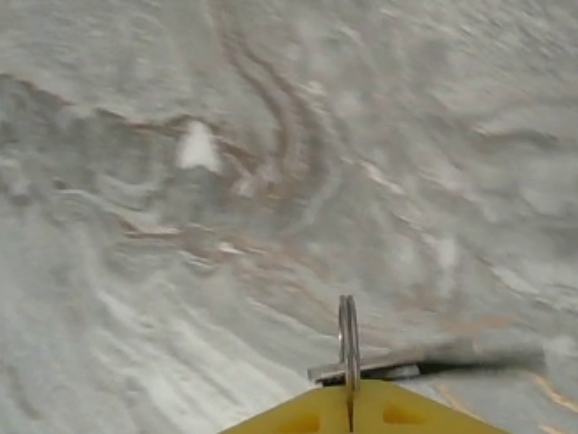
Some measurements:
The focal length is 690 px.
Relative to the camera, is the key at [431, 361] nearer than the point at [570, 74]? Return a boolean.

False

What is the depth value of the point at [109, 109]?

0.282 m, roughly.

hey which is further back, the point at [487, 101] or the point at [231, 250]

The point at [231, 250] is further away.

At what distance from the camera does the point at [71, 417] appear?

Its depth is about 0.309 m.

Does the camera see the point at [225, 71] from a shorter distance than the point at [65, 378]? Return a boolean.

True

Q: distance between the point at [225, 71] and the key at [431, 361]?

Close to 0.118 m.

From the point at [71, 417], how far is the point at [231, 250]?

0.128 m

